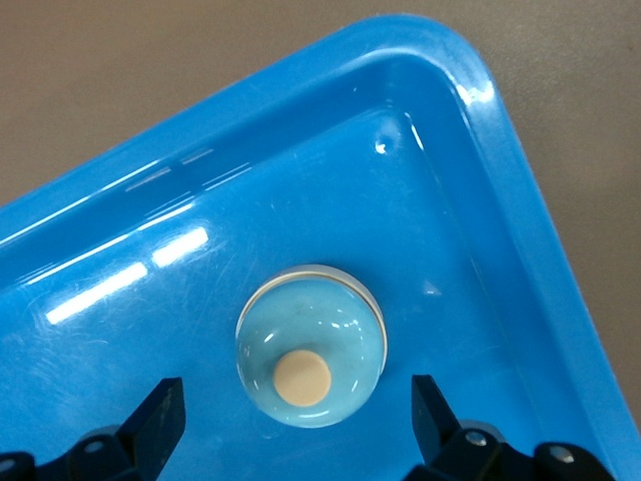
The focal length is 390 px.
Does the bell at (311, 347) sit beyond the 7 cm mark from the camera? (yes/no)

Yes.

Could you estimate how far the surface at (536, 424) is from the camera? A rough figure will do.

Roughly 17 cm.

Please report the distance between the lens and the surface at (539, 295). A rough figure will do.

Roughly 14 cm.

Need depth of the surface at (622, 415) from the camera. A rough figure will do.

Roughly 14 cm.

